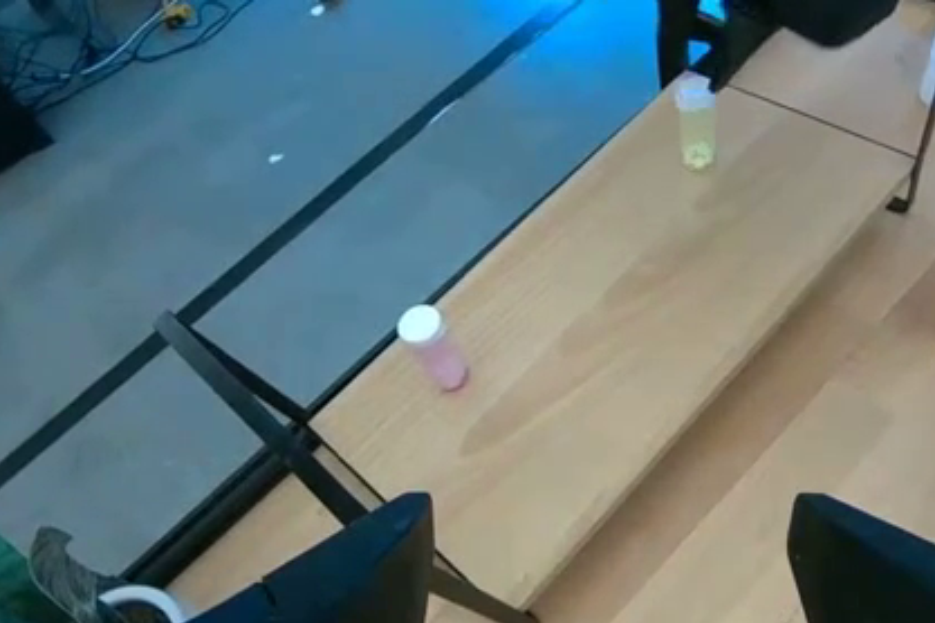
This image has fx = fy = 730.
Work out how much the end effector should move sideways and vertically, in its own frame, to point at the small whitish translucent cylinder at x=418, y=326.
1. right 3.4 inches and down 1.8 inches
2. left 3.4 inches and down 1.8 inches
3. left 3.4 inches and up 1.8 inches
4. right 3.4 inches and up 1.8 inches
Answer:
2
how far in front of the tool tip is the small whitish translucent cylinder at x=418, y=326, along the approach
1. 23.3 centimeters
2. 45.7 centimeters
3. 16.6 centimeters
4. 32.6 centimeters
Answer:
4
